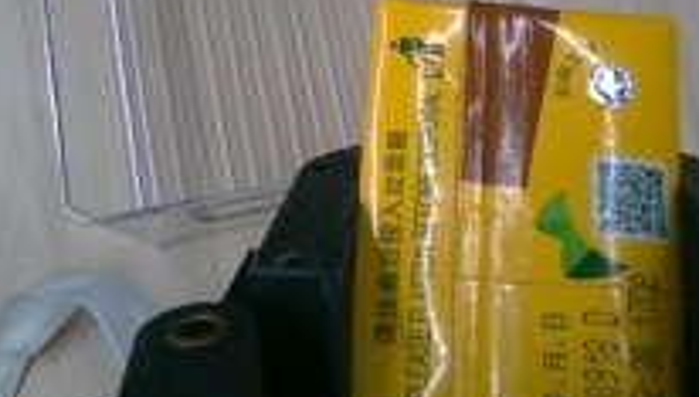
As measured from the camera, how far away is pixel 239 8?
341 mm

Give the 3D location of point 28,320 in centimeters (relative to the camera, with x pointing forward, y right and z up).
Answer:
(30.1, -12.1, -4.6)

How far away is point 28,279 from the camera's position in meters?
0.322

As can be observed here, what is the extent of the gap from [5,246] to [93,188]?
41 mm

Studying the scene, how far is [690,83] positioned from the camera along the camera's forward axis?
0.331 metres

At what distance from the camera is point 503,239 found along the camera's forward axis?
0.072 metres

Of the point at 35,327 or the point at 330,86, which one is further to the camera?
the point at 330,86

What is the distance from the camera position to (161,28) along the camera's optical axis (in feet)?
1.115

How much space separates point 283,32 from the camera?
0.339m

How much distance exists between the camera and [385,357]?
73mm

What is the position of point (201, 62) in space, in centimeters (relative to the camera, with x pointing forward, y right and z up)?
(33.7, -6.5, 6.1)

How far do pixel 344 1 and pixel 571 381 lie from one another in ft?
0.956

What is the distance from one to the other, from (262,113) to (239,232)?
53 millimetres

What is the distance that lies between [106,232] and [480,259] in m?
0.277

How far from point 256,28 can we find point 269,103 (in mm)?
36

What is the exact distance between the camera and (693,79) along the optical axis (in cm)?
33.1

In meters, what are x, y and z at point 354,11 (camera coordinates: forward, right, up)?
(0.340, 0.003, 0.087)

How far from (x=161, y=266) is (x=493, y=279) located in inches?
10.48

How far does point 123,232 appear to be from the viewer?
324 mm
